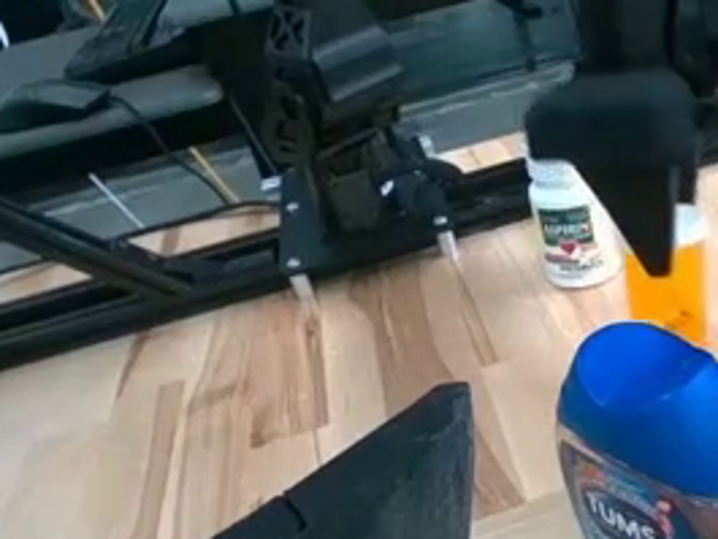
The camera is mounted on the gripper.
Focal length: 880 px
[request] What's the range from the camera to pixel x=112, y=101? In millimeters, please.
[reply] 965
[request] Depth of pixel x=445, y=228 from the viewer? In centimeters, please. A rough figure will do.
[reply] 62
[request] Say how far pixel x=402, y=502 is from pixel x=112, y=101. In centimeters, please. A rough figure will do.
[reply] 94
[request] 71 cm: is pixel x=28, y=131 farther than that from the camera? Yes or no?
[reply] yes
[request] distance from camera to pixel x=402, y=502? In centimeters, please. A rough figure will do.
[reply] 8
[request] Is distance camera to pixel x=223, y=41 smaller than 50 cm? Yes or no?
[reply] no
